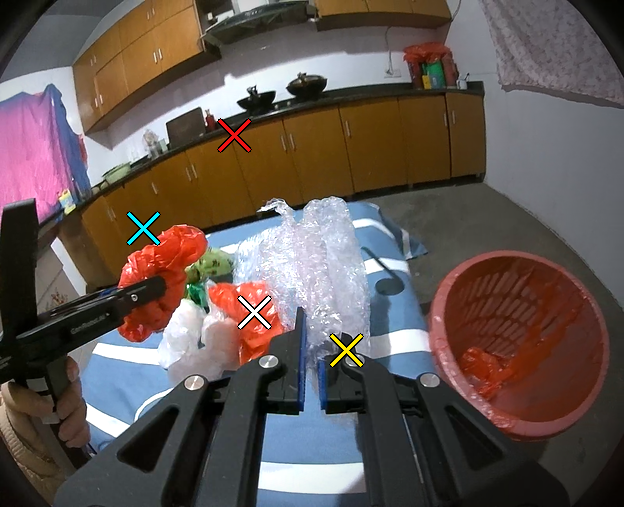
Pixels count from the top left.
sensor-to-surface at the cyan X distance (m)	1.82
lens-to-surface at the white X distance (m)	0.23
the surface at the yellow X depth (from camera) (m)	0.09
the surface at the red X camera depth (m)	1.45
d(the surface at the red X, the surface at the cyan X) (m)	1.24
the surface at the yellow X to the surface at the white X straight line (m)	0.16
